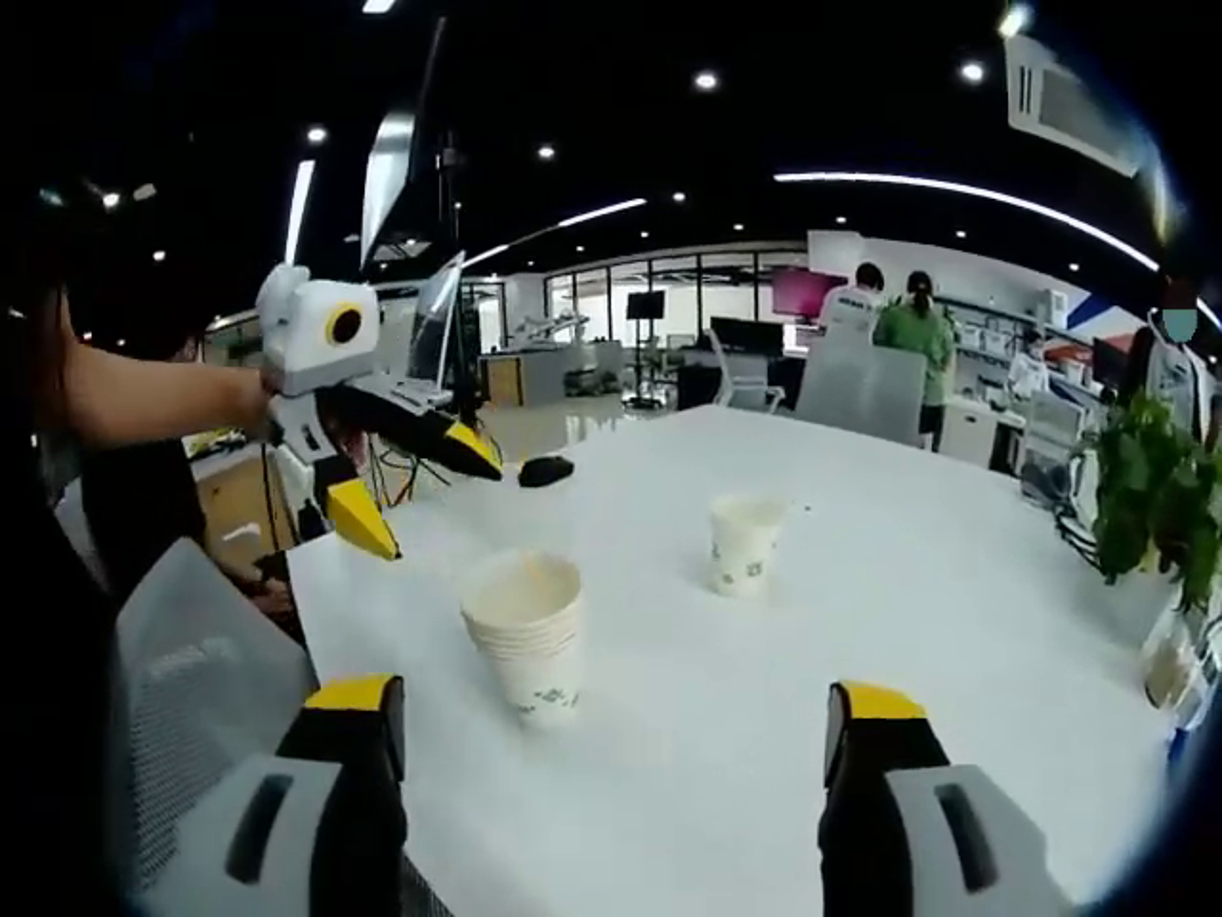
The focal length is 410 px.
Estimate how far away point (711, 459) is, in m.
0.754
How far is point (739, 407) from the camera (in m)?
2.268
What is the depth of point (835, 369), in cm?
118.2
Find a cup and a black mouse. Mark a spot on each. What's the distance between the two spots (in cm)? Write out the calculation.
Cup: at (745, 520), depth ≈ 34.9 cm
Black mouse: at (548, 469), depth ≈ 66.5 cm
Difference across the image ≈ 23.4 cm
Depth difference = 66.5 - 34.9 = 31.6 cm
Total distance = √(difference across the image² + depth difference²) = √(23.4² + 31.6²) = 39.3 cm
